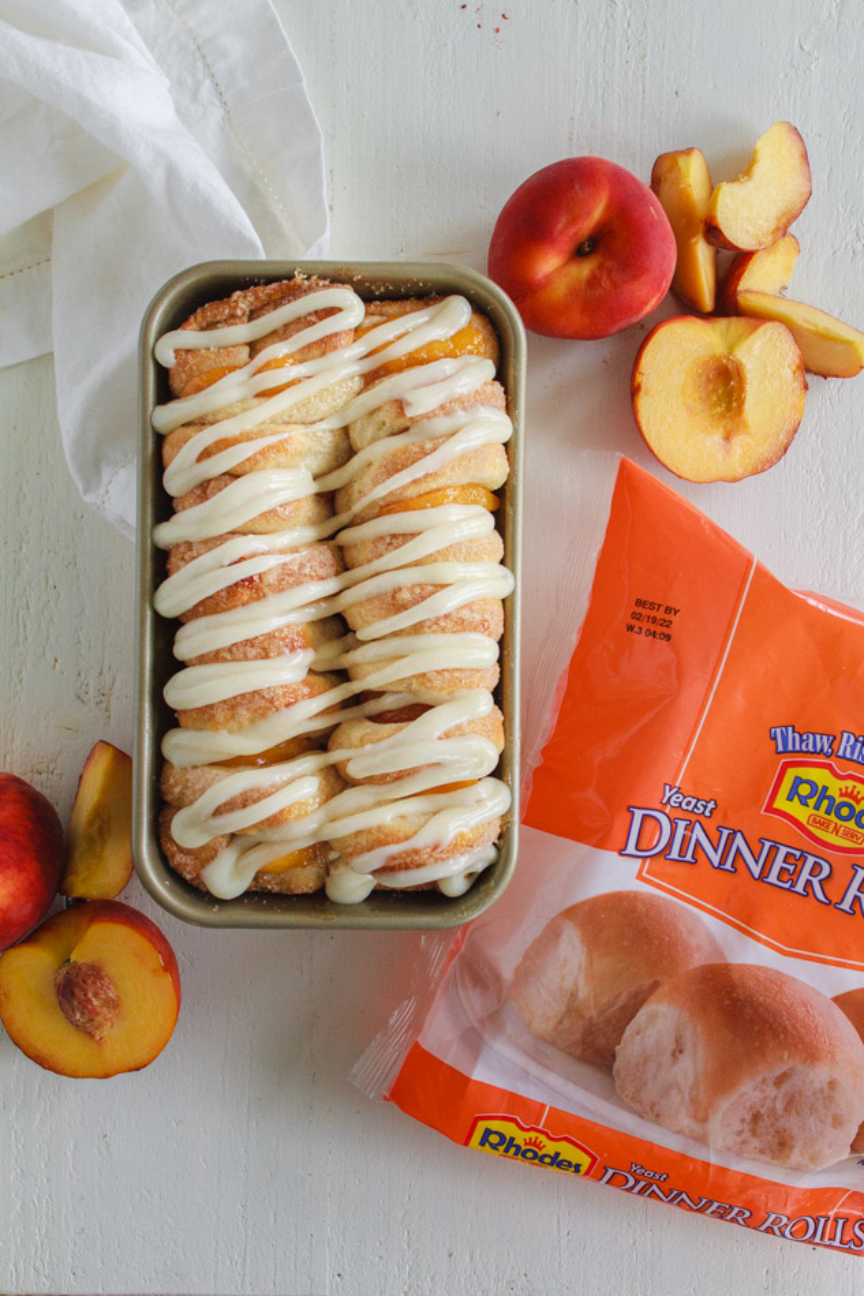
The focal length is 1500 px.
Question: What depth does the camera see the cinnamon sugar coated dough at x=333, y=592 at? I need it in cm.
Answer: roughly 54.7 centimetres

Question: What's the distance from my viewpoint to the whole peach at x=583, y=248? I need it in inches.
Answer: roughly 23.7 inches

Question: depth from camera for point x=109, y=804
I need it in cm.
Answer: roughly 60.9 centimetres

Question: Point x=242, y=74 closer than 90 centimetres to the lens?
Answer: yes

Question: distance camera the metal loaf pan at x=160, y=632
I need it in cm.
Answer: roughly 55.4 centimetres

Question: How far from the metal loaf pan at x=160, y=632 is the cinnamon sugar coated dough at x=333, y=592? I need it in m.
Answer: roughly 0.066 metres

